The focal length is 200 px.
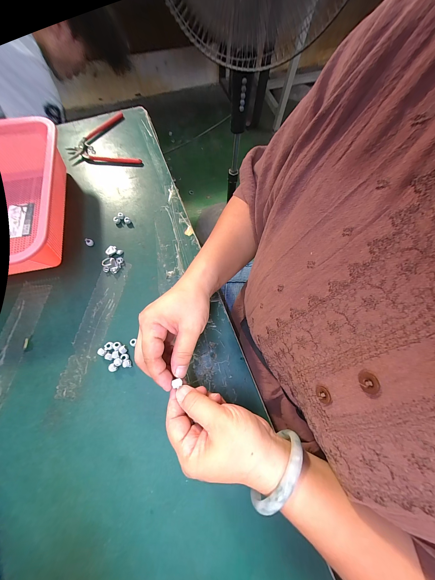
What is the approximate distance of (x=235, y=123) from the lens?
65.5 centimetres

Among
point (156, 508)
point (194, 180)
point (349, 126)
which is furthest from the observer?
point (194, 180)

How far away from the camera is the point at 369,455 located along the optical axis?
0.134 metres

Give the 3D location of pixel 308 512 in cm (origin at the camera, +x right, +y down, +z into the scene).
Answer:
(7.2, 17.4, 15.8)

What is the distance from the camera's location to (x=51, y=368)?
0.272 metres

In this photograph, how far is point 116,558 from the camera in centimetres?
21.1

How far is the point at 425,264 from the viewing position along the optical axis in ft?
0.399

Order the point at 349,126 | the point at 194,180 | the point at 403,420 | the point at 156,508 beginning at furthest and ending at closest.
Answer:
the point at 194,180 > the point at 156,508 > the point at 349,126 > the point at 403,420

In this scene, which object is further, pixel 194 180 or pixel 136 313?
pixel 194 180

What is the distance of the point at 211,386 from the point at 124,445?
12.1 cm

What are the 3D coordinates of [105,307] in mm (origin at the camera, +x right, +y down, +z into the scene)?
(-167, 26, 300)

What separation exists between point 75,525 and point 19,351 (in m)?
0.215

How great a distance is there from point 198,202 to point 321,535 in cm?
134.9

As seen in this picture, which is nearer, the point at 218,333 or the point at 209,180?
the point at 218,333

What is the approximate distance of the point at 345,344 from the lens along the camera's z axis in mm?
151

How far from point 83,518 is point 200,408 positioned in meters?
0.200

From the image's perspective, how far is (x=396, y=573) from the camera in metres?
0.147

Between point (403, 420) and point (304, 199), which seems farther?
point (304, 199)

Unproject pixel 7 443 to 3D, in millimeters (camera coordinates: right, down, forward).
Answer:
(-253, 185, 243)

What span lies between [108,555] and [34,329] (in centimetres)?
27.7

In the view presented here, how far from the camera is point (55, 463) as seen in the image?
9.40 inches

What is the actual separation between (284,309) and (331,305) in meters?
0.040

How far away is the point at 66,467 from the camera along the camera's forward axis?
0.777 ft
